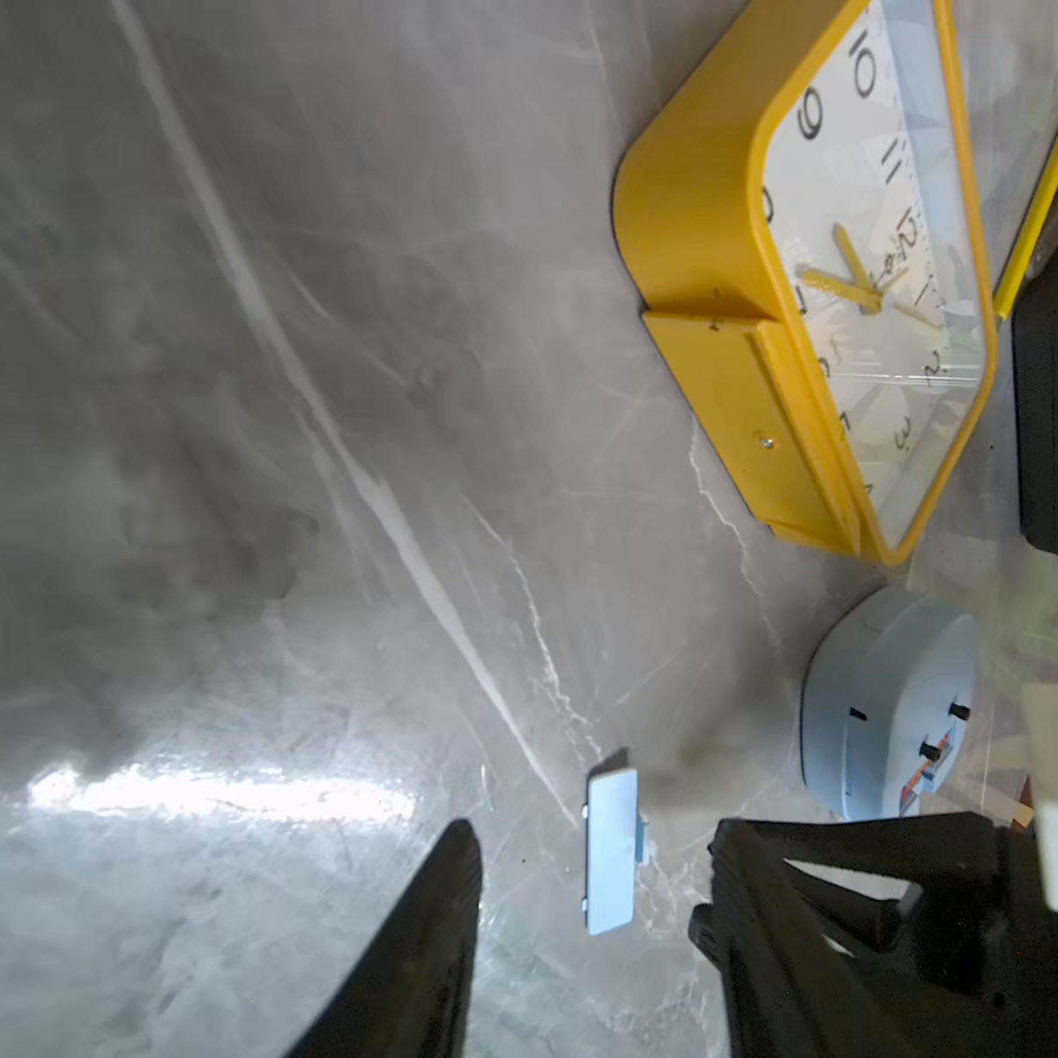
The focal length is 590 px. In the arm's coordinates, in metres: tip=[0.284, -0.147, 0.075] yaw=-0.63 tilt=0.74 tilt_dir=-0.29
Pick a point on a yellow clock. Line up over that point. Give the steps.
Yellow clock: at (801, 240)
Where the gripper would land: (421, 699)
Offset right in the image ~ 0.096 m
Offset up in the image ~ 0.101 m
Image right, in the arm's axes = (cos(yaw), sin(yaw)) = (cos(-0.63), sin(-0.63)) = (0.808, -0.589)
Image up, in the arm's axes = (-sin(yaw), cos(yaw)) = (0.589, 0.808)
Move = offset right * image right + offset up * image up = 0.096 * (0.808, -0.589) + 0.101 * (0.589, 0.808) = (0.137, 0.025) m
Goal = tip + move = (0.284, -0.147) + (0.137, 0.025) = (0.421, -0.122) m
Length of the move = sqrt(0.137**2 + 0.025**2) = 0.139 m
Lined up already (within 0.02 m)? 0.139 >= 0.02, so no
